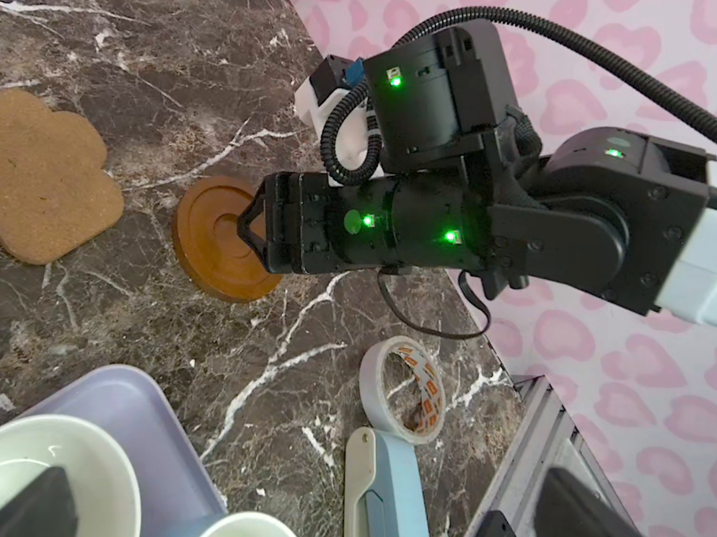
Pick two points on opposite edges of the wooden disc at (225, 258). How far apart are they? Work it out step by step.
Physical span ≈ 10.5 cm
Opposite edges: (202, 180), (239, 302)
Span in the image = √((239 − 202)² + (302 − 180)²) = 127 px
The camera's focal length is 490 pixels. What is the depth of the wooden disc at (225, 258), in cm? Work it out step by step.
Distance = focal length × physical span ÷ span in the image = 490 × 10.5 ÷ 127 = 40.5 cm
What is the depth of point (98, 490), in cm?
24.2
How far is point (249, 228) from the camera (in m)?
0.40
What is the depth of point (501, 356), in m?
0.68
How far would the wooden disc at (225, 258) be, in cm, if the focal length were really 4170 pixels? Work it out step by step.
Distance = focal length × physical span ÷ span in the image = 4170 × 10.5 ÷ 127 = 344.8 cm
